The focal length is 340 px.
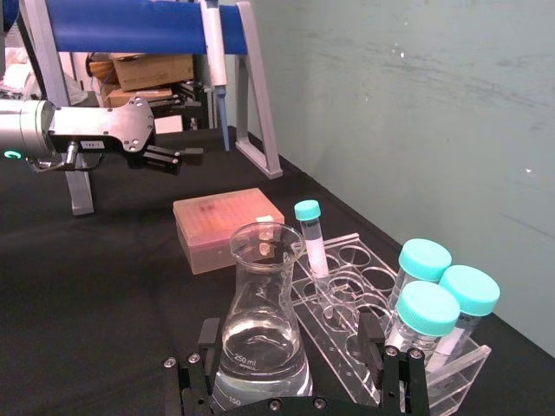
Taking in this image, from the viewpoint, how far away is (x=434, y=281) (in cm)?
23.4

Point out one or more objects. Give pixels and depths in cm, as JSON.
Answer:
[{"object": "blue pipette stand", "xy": [148, 26], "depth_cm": 45.9}]

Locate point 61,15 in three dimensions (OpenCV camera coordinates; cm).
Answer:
(-26.3, -23.7, 41.3)

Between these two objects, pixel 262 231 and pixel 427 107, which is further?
pixel 427 107

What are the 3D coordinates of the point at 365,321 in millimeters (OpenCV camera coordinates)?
(39, 50, 150)

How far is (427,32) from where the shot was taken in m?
0.641

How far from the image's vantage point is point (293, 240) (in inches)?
8.20

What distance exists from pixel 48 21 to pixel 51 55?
0.124 feet

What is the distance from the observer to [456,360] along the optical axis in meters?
0.227

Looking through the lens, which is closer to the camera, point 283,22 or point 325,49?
point 325,49

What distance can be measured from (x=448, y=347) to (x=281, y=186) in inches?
15.37

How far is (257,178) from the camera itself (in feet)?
1.975

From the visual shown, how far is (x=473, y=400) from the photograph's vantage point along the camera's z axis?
0.278 m

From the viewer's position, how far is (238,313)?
0.219 meters

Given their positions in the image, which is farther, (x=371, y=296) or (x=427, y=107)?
(x=427, y=107)

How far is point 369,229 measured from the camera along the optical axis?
1.597 feet

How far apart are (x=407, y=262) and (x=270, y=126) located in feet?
1.316

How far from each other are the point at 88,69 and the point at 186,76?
0.729m
